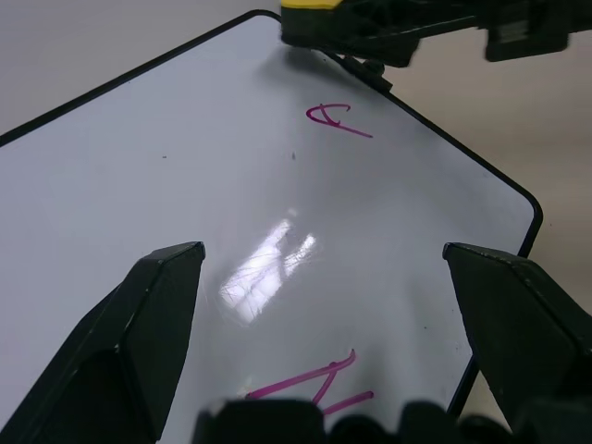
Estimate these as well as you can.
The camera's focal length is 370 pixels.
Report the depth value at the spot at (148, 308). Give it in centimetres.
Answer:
Close to 6.8 centimetres.
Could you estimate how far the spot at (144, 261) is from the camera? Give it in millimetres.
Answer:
79 millimetres or so.
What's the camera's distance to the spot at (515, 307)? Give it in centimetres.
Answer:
Approximately 7.1 centimetres.
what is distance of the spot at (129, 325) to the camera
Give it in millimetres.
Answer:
Roughly 62 millimetres.
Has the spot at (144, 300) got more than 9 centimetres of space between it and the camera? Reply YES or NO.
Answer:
NO
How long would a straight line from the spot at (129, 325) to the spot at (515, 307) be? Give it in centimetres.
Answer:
Around 7.3 centimetres.
